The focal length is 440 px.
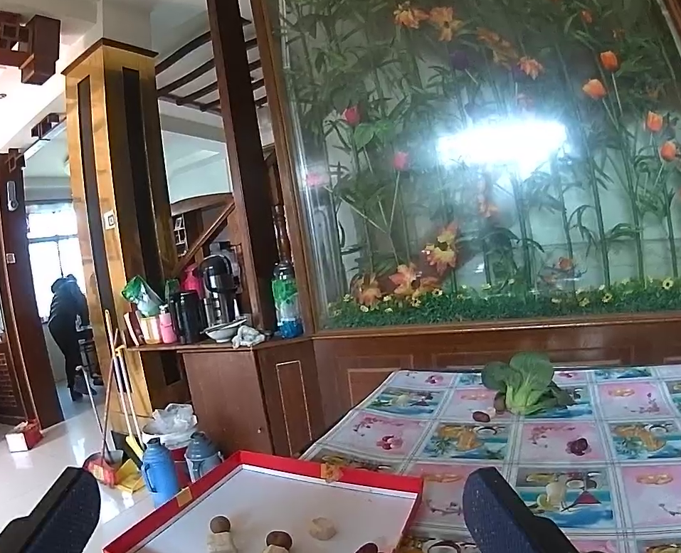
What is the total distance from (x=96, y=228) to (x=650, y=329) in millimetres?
2493

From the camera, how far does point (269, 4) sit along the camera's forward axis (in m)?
1.653

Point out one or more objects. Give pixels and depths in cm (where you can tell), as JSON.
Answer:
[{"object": "green leafy vegetable", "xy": [524, 387], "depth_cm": 62.3}, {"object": "table", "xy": [642, 502], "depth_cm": 33.5}, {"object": "flower glass panel", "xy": [499, 146]}]

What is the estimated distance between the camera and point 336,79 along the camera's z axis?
1.627m

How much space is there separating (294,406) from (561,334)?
103.9 centimetres

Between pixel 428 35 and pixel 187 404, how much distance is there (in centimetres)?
208.6

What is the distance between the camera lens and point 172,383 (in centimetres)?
210.8

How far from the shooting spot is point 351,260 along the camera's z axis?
1.685 m

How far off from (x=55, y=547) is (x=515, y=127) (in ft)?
5.304

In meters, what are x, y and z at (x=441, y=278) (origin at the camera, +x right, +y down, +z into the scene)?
(0.362, 0.001, 1.545)

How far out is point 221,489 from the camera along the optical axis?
0.465m

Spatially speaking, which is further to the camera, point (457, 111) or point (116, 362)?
point (116, 362)

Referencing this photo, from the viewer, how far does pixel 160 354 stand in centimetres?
207.8

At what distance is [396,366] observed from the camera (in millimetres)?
1556

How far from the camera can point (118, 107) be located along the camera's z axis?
6.599ft

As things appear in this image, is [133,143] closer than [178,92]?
Yes

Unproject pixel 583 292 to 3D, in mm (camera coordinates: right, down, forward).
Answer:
(848, 24, 1361)

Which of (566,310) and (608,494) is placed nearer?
(608,494)
